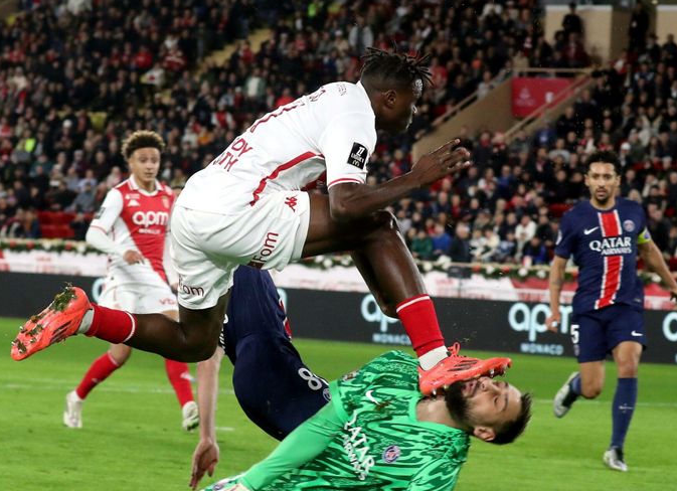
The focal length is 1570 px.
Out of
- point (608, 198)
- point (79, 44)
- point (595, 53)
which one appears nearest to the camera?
point (608, 198)

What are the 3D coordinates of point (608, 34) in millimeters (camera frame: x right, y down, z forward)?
(5572, -4356, 32379)

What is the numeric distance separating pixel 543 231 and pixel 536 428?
36.5ft

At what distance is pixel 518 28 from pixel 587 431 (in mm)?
19951

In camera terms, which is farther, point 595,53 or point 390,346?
point 595,53

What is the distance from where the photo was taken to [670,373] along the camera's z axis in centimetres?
2002

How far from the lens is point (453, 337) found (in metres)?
20.7

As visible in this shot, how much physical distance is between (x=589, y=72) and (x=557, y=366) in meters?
12.8

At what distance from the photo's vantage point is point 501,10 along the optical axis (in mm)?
32799

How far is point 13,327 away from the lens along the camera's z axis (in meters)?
23.6

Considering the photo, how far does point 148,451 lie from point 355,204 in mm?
4413

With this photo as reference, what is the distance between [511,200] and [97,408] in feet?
46.4

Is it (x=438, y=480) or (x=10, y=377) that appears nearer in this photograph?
(x=438, y=480)

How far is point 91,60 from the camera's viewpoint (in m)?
38.4

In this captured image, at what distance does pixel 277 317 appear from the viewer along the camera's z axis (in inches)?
288

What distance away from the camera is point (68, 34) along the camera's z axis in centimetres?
3960

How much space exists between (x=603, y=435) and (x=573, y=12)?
20.3 m

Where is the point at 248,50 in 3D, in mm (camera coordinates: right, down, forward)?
(-2027, -4407, 35509)

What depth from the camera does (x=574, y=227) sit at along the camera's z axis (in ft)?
39.1

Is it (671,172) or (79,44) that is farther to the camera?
(79,44)

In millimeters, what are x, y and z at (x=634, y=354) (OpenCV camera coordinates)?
(2162, 798, 11438)

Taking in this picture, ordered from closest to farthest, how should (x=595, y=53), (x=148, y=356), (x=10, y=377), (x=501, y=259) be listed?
(x=10, y=377), (x=148, y=356), (x=501, y=259), (x=595, y=53)

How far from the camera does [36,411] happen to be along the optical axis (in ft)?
42.3
